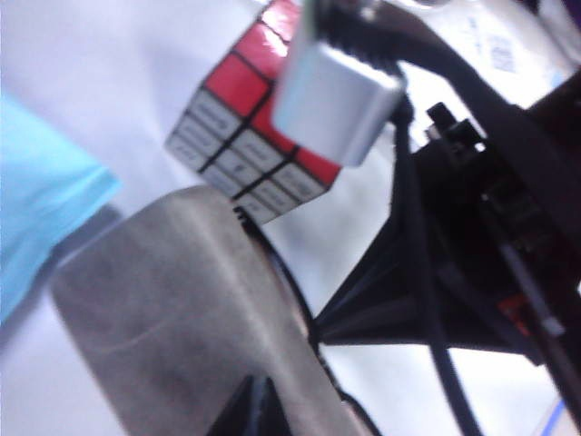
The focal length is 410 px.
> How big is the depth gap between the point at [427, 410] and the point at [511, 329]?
~3.3 in
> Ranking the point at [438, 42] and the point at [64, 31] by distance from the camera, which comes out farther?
the point at [64, 31]
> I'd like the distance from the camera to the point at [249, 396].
~3.4 in
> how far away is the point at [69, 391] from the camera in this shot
~5.6 in
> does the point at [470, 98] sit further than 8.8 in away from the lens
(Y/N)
N
